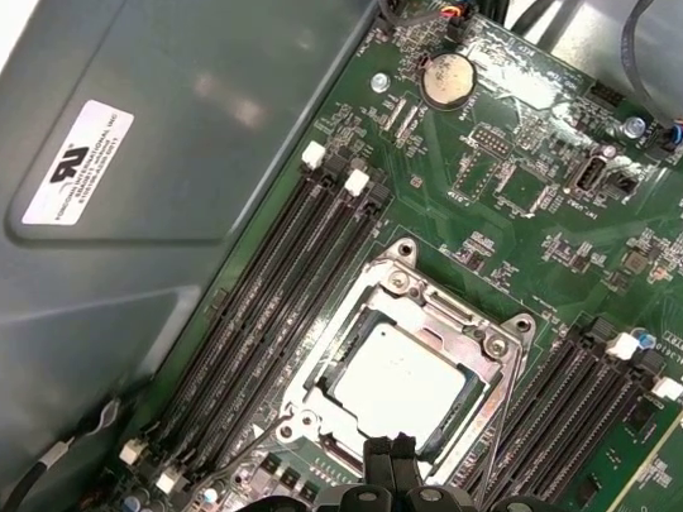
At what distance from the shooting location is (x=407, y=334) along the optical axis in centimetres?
20.0

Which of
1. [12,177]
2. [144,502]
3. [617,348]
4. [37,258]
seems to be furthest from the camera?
[144,502]

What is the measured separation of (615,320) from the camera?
192 mm

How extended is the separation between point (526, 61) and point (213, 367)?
0.182m

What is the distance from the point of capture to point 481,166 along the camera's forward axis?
0.652 feet

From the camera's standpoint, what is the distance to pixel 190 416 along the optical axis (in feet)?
0.730

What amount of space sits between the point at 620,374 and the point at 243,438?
156mm

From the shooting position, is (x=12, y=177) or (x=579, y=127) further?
(x=579, y=127)

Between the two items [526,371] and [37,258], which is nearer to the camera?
[37,258]

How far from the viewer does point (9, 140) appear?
8.9 cm

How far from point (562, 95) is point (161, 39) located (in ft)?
0.499

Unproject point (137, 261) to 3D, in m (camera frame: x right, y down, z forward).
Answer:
(-0.064, 0.002, 0.159)

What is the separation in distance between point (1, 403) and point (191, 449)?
95mm

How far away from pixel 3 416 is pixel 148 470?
0.078 meters

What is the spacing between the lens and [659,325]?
189mm

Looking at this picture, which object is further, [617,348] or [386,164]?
[386,164]

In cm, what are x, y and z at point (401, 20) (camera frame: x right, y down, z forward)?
(2.4, -9.3, 19.5)

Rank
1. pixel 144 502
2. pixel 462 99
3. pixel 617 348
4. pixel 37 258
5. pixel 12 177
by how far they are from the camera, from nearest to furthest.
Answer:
pixel 12 177, pixel 37 258, pixel 617 348, pixel 462 99, pixel 144 502

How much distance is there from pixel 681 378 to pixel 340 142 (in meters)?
0.162

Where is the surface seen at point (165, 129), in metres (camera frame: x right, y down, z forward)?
(-0.045, -0.033, 0.129)

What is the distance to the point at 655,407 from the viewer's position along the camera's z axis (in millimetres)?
181

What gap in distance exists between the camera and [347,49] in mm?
201

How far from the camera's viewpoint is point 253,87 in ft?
0.514
